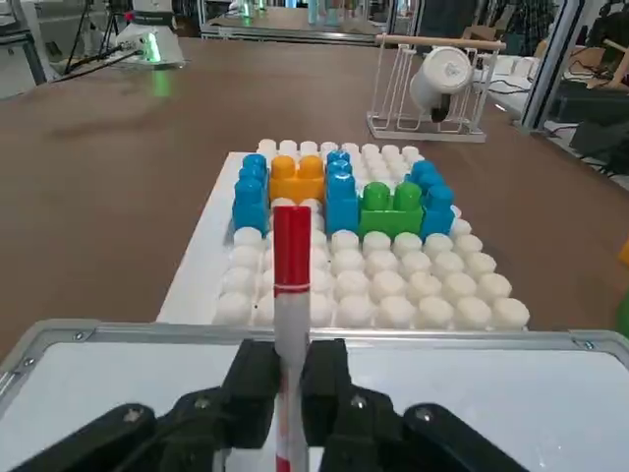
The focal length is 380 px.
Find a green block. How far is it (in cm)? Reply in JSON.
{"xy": [396, 215], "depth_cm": 37.7}
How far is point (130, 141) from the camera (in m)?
0.642
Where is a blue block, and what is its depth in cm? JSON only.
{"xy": [341, 196], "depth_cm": 37.0}
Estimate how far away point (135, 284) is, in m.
0.344
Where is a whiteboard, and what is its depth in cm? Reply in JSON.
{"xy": [551, 407], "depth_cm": 24.2}
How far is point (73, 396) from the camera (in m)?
0.230
